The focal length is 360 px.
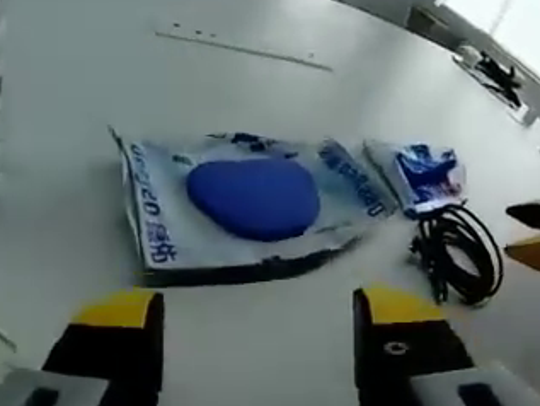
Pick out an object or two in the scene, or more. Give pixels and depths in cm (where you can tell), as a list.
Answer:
- small blue packet (428, 171): 38.0 cm
- coiled black cable (462, 249)
- thin white strip (242, 48): 46.8 cm

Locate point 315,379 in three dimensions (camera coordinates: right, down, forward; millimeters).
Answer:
(27, 106, 195)

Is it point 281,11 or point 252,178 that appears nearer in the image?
point 252,178

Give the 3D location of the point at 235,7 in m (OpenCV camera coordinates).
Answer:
(-0.062, -0.355, 0.588)

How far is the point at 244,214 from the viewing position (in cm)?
24.5

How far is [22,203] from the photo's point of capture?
0.186m

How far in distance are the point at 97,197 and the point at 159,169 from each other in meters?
0.047

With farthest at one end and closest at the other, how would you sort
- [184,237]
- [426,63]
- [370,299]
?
[426,63] → [184,237] → [370,299]

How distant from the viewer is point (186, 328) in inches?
7.39

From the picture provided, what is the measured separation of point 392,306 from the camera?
0.102m

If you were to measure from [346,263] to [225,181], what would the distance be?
110mm

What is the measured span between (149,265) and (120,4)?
41.9 cm

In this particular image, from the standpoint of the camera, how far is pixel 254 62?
452 millimetres

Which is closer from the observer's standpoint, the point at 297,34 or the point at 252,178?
the point at 252,178

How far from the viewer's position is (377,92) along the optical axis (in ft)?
1.837

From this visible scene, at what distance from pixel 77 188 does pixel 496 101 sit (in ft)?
4.341

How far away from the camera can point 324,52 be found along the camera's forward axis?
0.597 metres

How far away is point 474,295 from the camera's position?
0.924 ft
